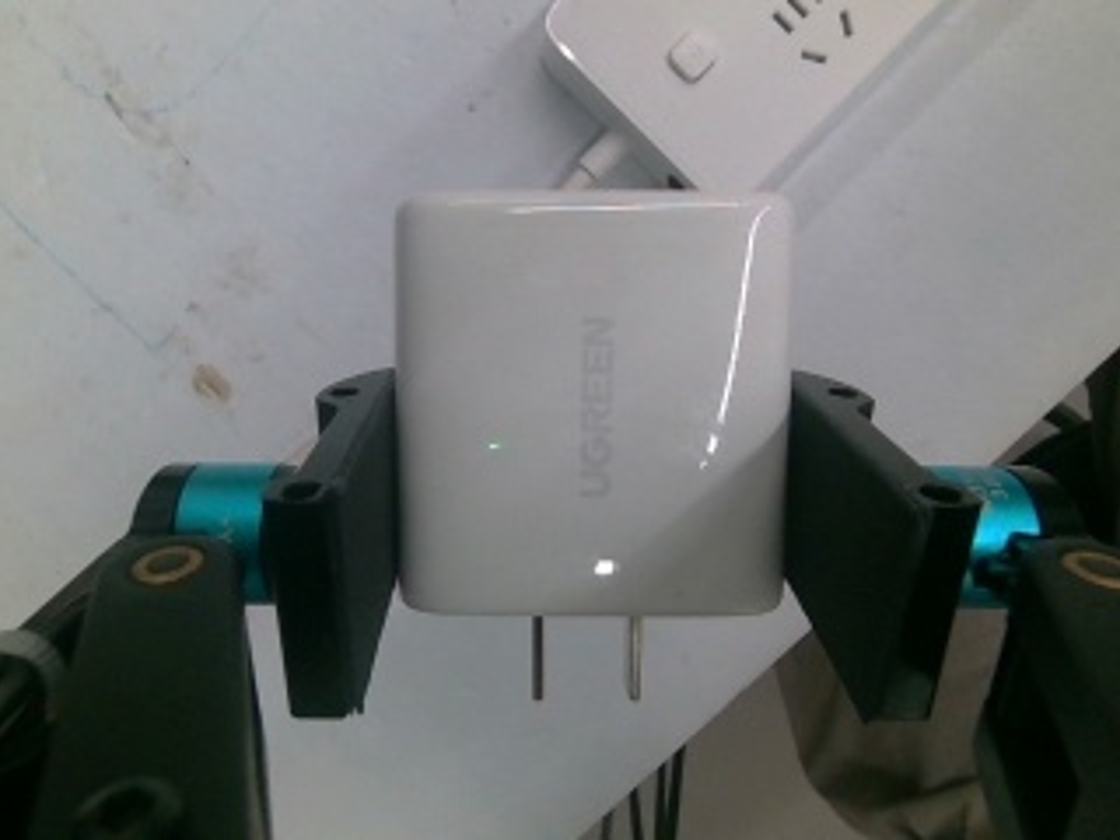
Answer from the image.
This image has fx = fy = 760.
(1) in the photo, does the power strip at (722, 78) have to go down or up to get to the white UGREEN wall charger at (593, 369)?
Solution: Down.
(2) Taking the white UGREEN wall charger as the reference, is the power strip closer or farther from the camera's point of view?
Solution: Farther.
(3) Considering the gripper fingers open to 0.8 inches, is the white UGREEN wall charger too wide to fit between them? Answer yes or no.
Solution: Yes.
